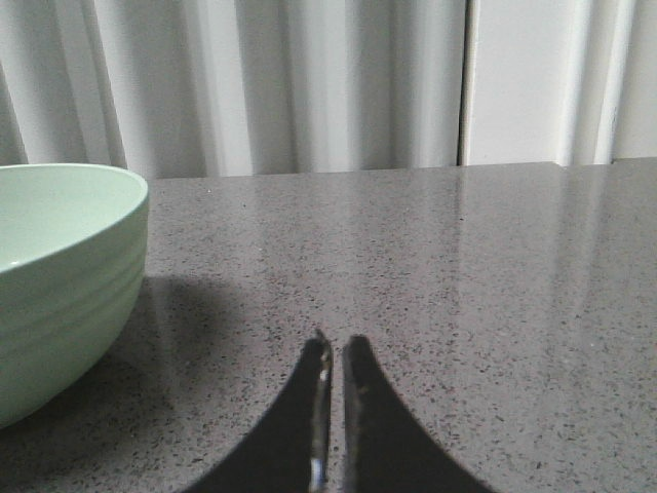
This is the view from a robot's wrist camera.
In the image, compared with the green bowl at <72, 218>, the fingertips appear lower.
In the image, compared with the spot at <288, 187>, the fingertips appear lower.
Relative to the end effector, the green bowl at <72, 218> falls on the left.
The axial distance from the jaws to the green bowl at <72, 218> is 21.2 cm.
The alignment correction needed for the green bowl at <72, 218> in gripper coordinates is 16.4 cm to the left and 3.2 cm down.
